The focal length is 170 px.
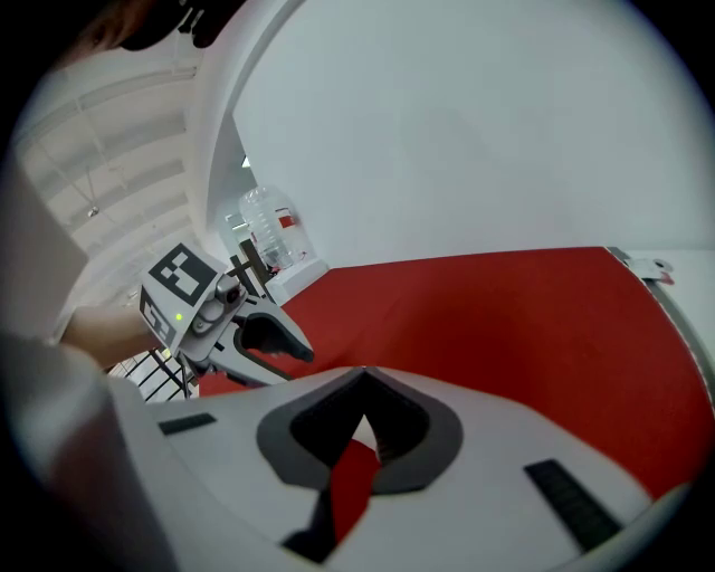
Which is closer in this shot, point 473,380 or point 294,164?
point 473,380

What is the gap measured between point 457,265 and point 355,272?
0.429 meters

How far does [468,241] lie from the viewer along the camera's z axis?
19.15 inches

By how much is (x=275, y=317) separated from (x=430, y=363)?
0.777 ft

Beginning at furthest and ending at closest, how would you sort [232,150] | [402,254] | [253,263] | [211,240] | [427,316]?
[211,240], [232,150], [253,263], [402,254], [427,316]

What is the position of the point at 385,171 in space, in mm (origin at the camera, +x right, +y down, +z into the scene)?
(92, -392, 525)

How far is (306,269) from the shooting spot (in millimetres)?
888

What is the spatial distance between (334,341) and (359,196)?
55.4 cm

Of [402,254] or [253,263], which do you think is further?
[253,263]

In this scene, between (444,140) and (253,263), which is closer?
(444,140)

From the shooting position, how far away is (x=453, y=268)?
466 mm

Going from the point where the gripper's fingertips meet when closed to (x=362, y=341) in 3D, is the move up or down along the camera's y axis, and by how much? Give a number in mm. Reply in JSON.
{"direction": "down", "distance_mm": 69}

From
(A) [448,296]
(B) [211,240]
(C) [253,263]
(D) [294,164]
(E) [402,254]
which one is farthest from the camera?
(B) [211,240]

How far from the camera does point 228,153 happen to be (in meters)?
2.460

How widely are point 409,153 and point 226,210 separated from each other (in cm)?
533.6

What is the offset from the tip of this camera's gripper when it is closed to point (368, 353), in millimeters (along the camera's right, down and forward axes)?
(23, 82, 203)

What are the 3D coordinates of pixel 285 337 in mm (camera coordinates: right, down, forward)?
(-94, 69, 198)

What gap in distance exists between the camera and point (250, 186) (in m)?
3.803

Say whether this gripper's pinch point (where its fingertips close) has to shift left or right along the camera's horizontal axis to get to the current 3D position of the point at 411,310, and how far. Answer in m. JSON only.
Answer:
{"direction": "right", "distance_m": 0.127}

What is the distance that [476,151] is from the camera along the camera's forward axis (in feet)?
1.119

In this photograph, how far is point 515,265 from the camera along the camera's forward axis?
35.1cm

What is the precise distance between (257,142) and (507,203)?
1.342 m

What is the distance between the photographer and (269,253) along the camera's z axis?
0.846m

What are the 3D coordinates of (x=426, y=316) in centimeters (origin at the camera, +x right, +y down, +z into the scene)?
(14.0, 7.0, 33.9)

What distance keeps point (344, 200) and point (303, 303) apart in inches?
18.60

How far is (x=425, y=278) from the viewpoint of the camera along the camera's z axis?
0.477 meters

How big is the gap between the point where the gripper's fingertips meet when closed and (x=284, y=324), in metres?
0.125
